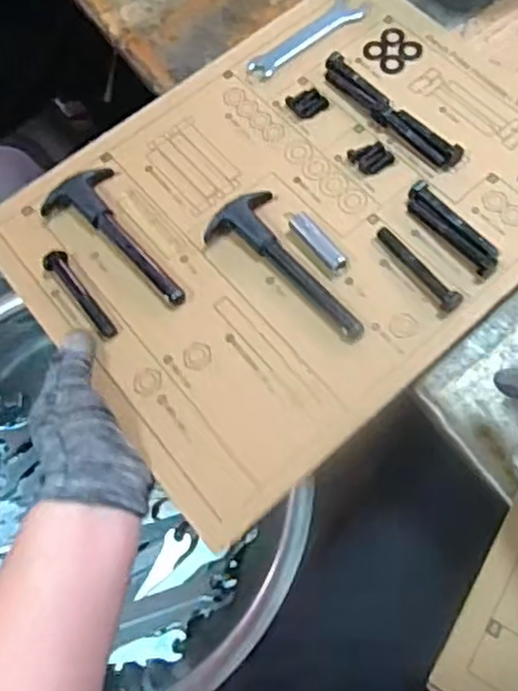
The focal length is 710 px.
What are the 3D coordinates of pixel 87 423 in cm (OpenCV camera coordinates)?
(-9.5, 4.2, 42.9)

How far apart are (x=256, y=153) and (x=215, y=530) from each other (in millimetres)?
267

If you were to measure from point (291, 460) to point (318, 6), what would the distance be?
0.377 metres

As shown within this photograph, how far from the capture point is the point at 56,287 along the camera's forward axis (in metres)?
0.504

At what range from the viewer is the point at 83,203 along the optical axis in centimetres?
50.9

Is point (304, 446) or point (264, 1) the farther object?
point (264, 1)

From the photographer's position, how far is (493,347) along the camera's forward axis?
17.57 inches

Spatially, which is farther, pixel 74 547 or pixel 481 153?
pixel 481 153

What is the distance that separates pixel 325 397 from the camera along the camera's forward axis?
44.0 cm

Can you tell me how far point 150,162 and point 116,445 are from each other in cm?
21.9

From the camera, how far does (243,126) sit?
533 mm

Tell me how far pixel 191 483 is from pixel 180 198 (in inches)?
8.09

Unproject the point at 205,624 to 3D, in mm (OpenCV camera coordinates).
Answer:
(-39, 219, 610)

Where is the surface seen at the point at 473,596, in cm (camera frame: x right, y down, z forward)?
(11.7, 13.3, 38.8)

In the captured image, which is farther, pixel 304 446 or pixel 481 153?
pixel 481 153

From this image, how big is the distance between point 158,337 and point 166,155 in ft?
0.488

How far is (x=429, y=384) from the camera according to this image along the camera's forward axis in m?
0.445

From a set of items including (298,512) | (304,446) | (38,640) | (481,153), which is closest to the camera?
(38,640)

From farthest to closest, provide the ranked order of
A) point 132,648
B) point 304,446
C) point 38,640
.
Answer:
1. point 132,648
2. point 304,446
3. point 38,640

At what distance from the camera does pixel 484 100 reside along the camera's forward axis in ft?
1.662

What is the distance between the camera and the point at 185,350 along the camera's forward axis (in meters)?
0.468

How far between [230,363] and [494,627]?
21.3 centimetres

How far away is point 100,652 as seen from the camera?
0.399 m
